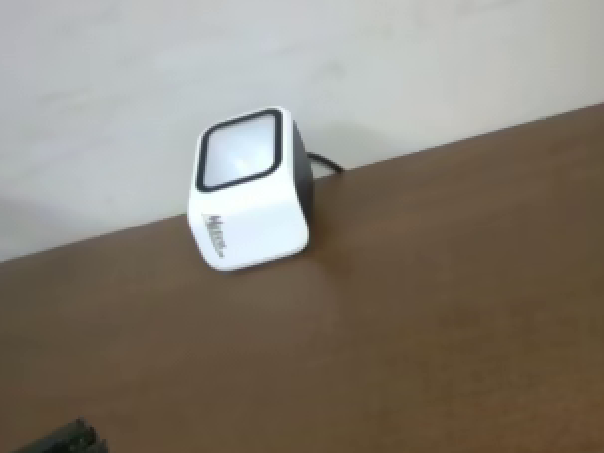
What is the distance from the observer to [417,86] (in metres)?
0.596

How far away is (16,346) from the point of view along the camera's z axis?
568 mm

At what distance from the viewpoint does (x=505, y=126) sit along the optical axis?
1.973ft

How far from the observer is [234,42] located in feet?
1.980

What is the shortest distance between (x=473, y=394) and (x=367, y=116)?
34.8cm

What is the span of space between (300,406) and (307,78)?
1.100ft

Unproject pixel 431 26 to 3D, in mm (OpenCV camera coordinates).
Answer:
(117, -179, 568)

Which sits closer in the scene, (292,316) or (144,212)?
(292,316)

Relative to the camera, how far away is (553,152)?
52.1cm

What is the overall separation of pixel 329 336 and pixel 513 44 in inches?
12.79

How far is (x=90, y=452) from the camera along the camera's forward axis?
9.8cm

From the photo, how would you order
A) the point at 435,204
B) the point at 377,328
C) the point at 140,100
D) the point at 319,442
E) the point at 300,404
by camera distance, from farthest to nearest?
the point at 140,100 → the point at 435,204 → the point at 377,328 → the point at 300,404 → the point at 319,442

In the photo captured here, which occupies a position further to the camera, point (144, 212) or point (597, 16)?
point (144, 212)

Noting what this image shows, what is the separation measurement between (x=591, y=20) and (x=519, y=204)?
20.4 cm

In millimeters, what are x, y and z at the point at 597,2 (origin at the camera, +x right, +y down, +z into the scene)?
(259, -198, 533)

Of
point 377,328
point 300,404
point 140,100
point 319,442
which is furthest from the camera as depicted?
point 140,100

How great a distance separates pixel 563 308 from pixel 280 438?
0.573 ft

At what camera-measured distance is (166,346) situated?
0.481 m

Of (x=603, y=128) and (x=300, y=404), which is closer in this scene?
(x=300, y=404)

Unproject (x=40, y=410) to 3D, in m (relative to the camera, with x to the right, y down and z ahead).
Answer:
(-0.172, 0.123, 0.470)

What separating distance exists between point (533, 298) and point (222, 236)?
25.2 centimetres

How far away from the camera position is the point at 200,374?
1.431 feet

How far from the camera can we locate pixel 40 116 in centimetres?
67.0
